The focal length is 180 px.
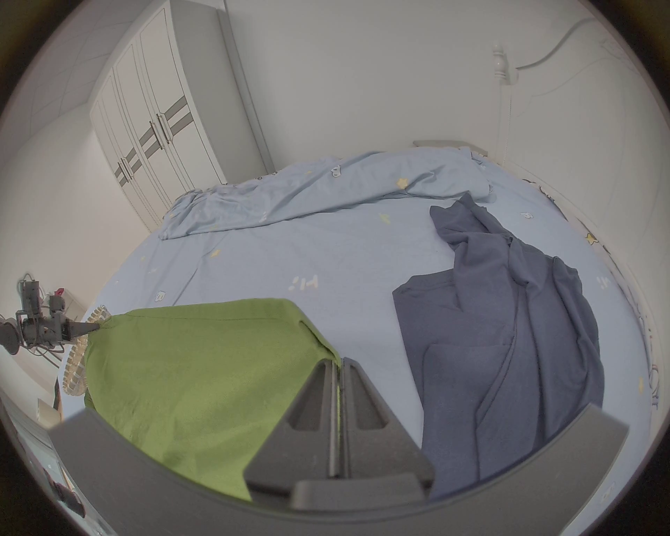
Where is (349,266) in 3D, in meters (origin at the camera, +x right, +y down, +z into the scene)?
(0.024, -0.002, 0.298)

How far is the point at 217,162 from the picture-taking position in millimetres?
893

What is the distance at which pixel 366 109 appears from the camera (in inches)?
37.48

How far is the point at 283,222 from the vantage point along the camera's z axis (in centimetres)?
45.5

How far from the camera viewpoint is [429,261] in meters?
0.272

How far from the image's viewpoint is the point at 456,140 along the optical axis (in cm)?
95.5

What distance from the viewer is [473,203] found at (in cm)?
33.9

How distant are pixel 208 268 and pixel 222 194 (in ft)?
1.279

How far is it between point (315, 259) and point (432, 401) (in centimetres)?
27.1

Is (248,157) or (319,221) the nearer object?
(319,221)

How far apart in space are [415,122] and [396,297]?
52.05 inches

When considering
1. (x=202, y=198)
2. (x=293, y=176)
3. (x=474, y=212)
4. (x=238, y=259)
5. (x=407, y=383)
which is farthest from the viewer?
(x=202, y=198)

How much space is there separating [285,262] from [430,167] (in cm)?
43.0

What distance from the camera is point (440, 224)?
312 mm

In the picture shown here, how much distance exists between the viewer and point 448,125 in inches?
35.45

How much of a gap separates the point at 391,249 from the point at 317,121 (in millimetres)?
1277

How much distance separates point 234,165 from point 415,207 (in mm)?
1204

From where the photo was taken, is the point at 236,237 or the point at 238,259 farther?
the point at 236,237

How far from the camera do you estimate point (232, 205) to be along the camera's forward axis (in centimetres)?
54.5

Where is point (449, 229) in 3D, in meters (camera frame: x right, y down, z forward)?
(0.205, -0.070, 0.286)

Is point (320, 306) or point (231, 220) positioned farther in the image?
point (231, 220)

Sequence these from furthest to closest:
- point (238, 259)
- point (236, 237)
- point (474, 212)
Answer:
point (236, 237) > point (238, 259) > point (474, 212)

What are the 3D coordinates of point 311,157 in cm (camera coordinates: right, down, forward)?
(-18.6, -85.5, 126.5)
